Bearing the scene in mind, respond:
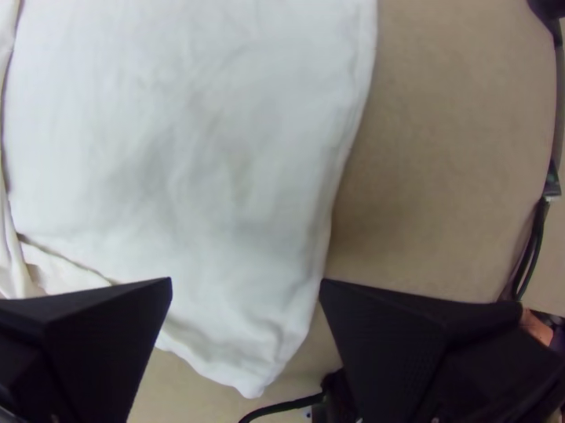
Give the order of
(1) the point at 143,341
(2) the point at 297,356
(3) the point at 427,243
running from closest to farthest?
(1) the point at 143,341, (3) the point at 427,243, (2) the point at 297,356

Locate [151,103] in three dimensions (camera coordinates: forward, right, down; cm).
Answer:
(12.1, -6.6, -5.7)

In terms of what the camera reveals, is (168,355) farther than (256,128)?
Yes

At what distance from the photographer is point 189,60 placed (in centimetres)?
11.5

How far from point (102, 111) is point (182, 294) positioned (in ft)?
0.391

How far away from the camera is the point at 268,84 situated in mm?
119

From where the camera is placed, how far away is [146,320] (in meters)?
0.079

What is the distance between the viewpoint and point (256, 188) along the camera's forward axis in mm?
133

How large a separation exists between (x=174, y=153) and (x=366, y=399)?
5.40 inches

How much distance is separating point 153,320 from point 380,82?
0.145m

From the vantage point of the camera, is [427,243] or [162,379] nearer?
[427,243]

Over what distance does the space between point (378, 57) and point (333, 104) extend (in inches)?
1.42

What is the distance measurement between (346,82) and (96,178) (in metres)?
0.148

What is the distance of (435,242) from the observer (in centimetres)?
13.9

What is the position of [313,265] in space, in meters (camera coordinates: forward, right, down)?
(0.141, 0.017, 0.029)

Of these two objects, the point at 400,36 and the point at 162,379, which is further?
the point at 162,379

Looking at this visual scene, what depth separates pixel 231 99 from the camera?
0.397 ft

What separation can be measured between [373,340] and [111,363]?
7.7 centimetres

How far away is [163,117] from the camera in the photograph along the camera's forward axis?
0.403 feet

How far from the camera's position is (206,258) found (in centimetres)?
14.3

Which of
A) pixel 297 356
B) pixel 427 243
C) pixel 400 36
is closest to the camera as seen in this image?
pixel 400 36

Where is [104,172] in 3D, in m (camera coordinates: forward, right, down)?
(0.131, -0.101, -0.023)

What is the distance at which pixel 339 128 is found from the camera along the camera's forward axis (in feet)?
0.407
